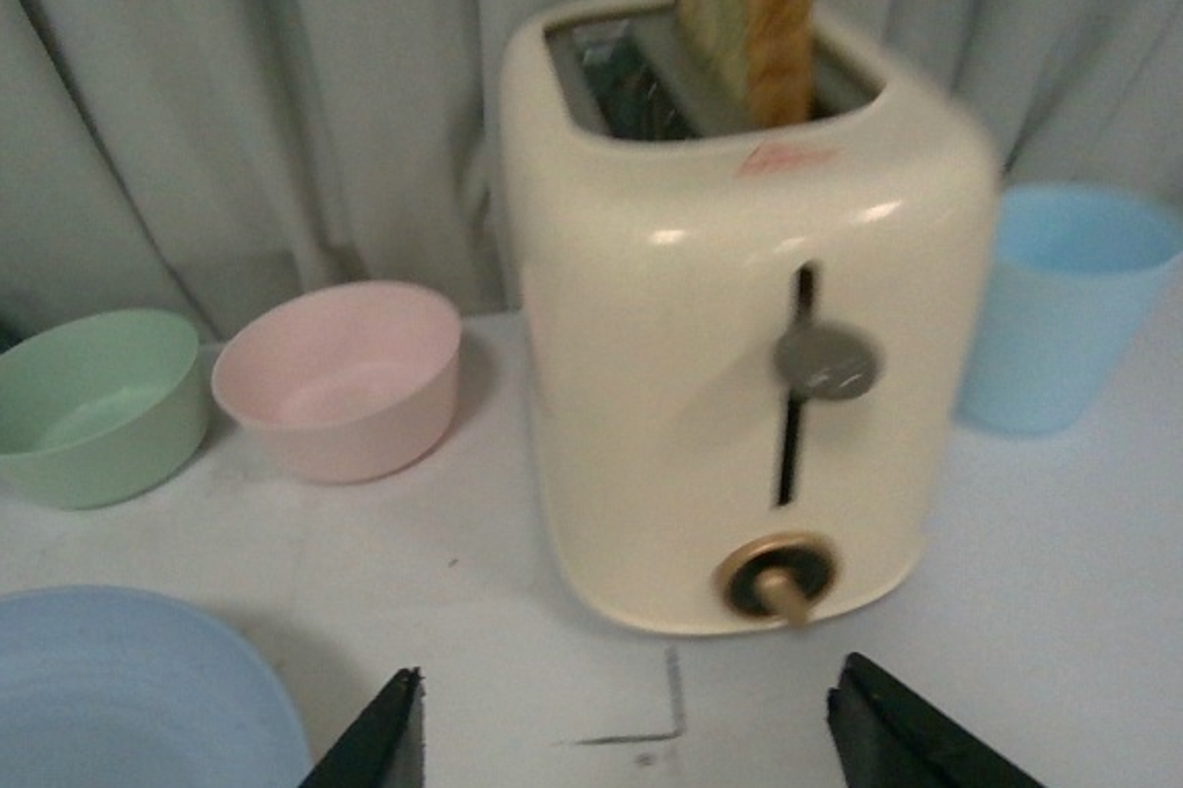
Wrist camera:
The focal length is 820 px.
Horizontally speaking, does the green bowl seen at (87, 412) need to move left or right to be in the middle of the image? right
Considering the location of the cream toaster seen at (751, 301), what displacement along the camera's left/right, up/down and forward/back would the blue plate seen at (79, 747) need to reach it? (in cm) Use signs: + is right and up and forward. (+22, +14, -10)
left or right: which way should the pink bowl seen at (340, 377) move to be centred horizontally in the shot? right
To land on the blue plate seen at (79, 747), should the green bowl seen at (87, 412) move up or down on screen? down
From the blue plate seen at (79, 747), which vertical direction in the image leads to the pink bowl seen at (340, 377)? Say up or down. up
